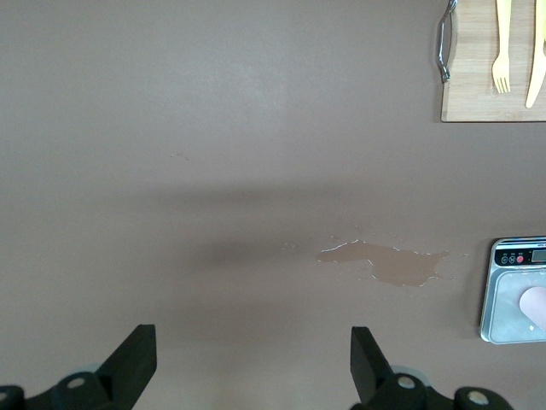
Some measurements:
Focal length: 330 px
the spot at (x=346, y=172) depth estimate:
53.6 centimetres
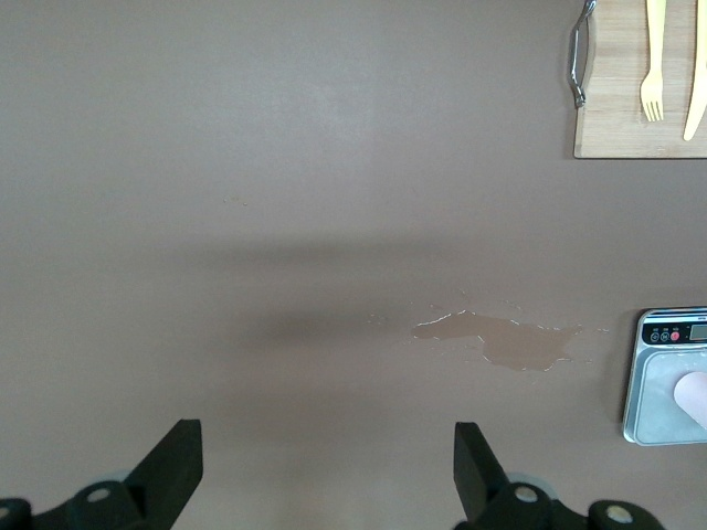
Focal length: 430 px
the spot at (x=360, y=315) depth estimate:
55.4 centimetres
